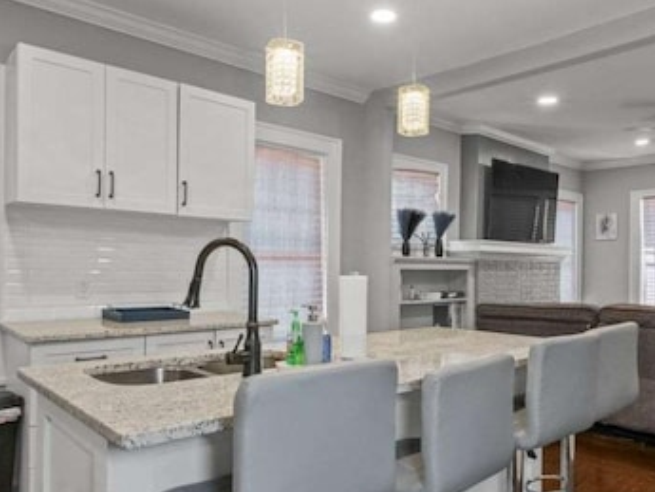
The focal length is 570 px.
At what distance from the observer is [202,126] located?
3.74 metres

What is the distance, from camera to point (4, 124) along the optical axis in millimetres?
3185

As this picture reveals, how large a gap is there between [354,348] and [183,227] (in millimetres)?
2214

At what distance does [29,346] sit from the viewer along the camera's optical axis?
277 cm

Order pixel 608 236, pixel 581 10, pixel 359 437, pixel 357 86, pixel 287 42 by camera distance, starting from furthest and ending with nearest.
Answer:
1. pixel 608 236
2. pixel 357 86
3. pixel 581 10
4. pixel 287 42
5. pixel 359 437

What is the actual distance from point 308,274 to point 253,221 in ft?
2.34

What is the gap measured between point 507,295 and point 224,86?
396 cm

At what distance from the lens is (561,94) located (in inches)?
202

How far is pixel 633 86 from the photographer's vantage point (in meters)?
4.83

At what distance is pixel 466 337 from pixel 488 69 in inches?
95.1

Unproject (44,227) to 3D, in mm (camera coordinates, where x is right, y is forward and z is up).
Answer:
(-1677, 3363, 112)

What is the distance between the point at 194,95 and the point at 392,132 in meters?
2.13

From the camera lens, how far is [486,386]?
1.73 metres

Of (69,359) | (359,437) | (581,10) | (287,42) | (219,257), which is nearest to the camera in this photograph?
(359,437)

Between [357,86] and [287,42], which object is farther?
[357,86]

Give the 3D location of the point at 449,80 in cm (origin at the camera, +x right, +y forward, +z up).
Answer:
(99, 463, 135)

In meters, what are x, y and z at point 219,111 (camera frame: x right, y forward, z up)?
(-0.73, 3.83, 0.91)

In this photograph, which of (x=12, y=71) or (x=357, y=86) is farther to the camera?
(x=357, y=86)

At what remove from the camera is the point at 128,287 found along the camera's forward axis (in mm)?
3723

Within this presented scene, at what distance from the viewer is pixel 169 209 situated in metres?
3.59

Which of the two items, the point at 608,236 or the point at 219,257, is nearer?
the point at 219,257

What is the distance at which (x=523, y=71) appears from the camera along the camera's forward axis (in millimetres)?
4151

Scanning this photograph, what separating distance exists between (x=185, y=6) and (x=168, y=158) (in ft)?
3.10
